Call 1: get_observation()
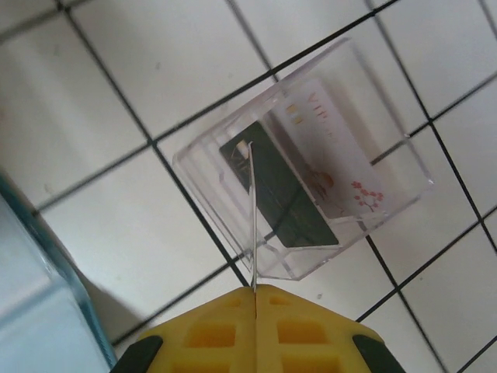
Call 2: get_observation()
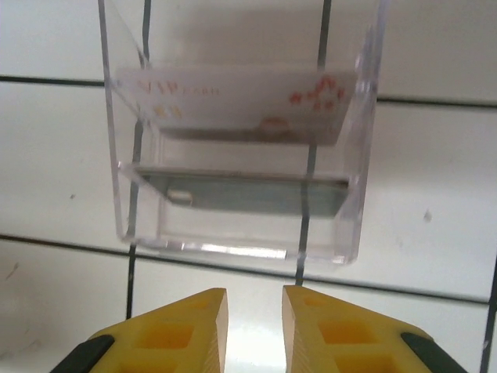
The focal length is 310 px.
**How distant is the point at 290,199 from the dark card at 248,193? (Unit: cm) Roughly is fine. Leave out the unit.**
2

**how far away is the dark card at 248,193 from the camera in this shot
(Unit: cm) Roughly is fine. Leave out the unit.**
13

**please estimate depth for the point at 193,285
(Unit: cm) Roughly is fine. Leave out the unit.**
18

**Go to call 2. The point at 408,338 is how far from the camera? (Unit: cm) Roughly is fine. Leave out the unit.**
6

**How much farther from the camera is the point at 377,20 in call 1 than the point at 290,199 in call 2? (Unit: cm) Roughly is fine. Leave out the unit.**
10

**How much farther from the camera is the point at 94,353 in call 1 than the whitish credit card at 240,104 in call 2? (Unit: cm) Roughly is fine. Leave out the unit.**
7

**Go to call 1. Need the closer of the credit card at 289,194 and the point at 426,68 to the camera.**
credit card at 289,194

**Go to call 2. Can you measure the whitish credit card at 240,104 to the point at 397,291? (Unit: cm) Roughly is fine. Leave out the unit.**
13

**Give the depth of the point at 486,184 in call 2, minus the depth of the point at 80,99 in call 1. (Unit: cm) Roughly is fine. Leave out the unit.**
-4

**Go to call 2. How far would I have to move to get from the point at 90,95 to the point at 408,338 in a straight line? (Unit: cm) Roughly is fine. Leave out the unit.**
20

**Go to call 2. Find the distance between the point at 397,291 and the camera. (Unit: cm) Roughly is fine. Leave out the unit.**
16

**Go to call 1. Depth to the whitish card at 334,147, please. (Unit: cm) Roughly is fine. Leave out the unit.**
18

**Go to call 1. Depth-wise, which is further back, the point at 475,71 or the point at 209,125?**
point at 475,71

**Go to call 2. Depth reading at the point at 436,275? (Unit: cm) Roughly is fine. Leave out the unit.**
16

